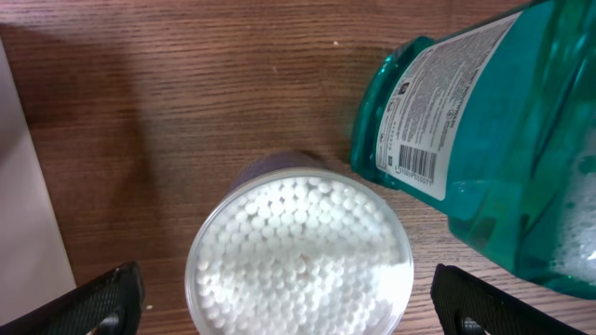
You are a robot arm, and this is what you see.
Are the gripper fingertips closer than 3.9 centimeters to the bottle at (475, 131)?
A. No
B. Yes
A.
